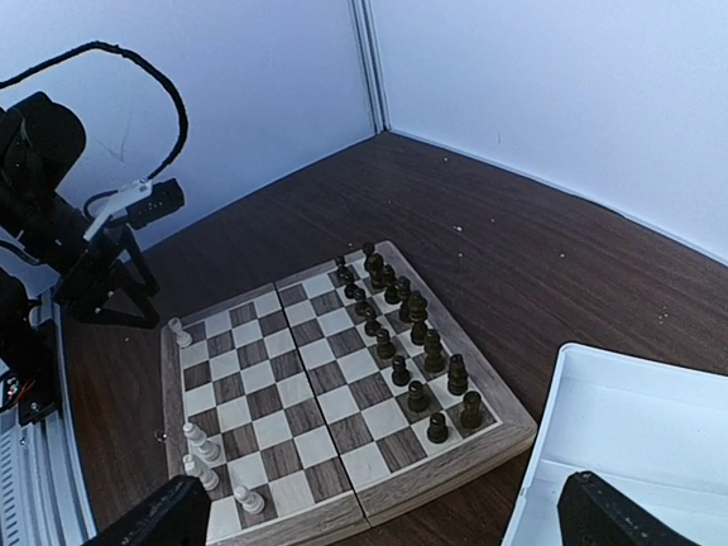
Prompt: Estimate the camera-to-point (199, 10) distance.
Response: 58.5 centimetres

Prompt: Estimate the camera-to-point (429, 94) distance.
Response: 74.3 centimetres

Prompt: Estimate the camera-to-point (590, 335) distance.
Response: 37.2 centimetres

